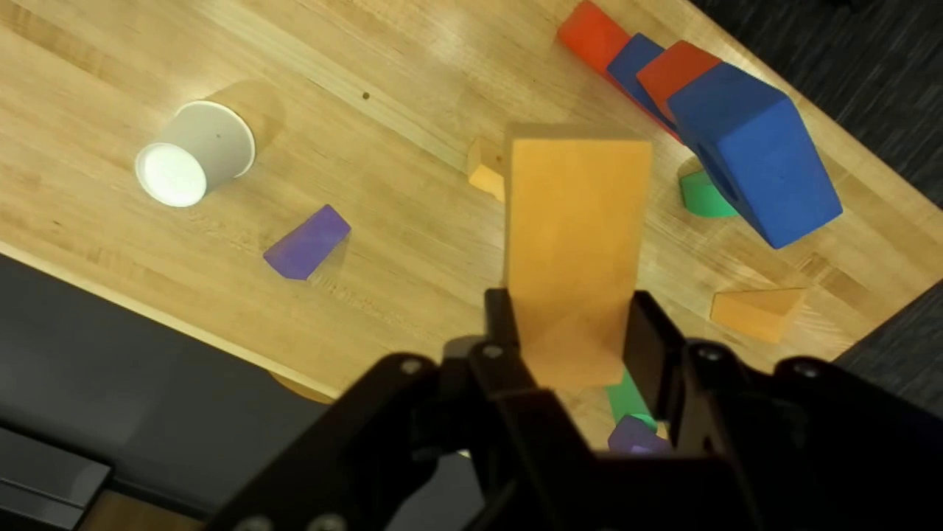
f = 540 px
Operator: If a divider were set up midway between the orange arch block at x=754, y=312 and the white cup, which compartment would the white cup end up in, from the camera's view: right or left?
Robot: Left
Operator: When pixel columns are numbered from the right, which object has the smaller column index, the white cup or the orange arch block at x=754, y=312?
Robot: The orange arch block
